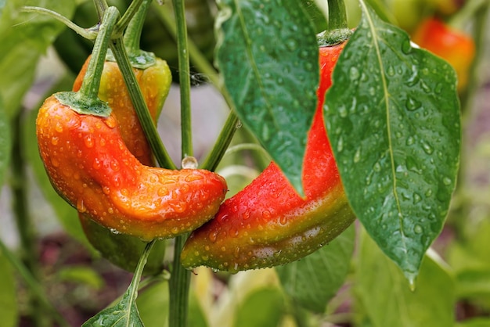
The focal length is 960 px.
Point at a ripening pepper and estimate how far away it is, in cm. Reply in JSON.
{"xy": [278, 207], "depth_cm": 40.9}
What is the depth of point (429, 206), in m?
0.375
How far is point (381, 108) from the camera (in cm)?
37.1
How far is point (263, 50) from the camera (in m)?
0.349
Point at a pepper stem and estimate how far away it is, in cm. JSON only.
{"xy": [93, 73], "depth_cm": 40.2}
